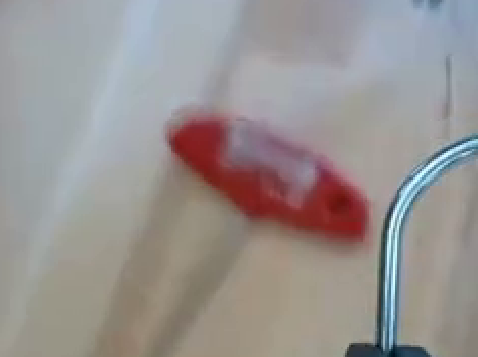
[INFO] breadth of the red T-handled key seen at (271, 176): 2.6 centimeters
